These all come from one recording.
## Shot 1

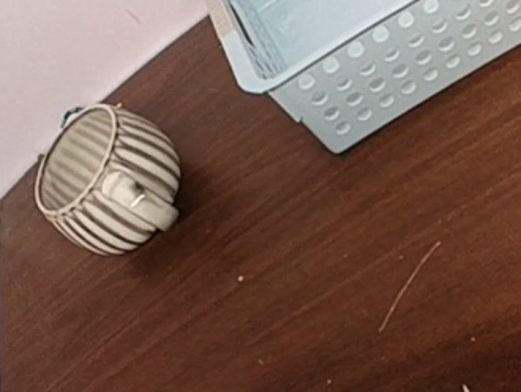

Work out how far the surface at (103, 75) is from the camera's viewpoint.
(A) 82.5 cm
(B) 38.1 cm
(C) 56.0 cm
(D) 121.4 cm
C

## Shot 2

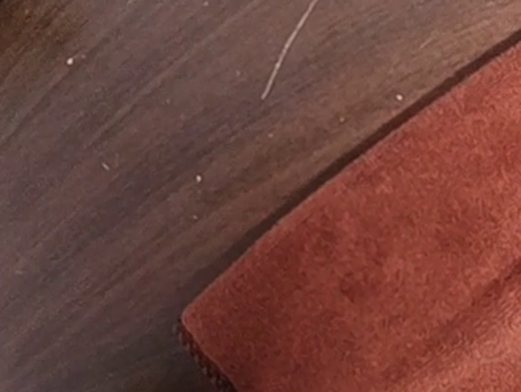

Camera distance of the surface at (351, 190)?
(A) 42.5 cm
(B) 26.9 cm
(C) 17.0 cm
C

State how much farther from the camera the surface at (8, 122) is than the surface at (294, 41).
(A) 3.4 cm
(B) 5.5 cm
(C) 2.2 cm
B

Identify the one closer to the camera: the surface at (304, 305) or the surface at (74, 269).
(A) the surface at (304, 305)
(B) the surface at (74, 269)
A

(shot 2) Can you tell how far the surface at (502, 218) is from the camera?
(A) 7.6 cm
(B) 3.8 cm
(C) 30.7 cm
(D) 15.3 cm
D

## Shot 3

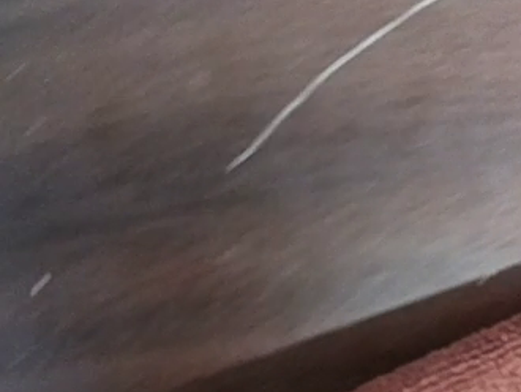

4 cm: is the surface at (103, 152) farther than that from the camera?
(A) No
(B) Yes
B

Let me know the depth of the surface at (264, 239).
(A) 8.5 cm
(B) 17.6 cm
A

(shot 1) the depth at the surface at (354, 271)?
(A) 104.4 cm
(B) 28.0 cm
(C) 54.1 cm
B

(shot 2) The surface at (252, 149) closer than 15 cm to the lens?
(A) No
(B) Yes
A

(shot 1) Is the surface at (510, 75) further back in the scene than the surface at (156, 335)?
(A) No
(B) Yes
A

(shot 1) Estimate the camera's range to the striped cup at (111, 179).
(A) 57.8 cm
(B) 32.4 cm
B

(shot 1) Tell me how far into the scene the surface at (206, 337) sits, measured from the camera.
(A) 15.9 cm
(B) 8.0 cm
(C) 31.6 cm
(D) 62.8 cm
C

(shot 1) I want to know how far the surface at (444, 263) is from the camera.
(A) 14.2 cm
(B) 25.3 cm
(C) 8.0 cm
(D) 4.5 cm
B

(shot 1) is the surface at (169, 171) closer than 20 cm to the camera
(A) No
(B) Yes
A

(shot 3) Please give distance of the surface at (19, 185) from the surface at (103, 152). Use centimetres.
1.5 cm

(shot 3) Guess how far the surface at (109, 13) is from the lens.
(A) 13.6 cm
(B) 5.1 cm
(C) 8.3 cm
C

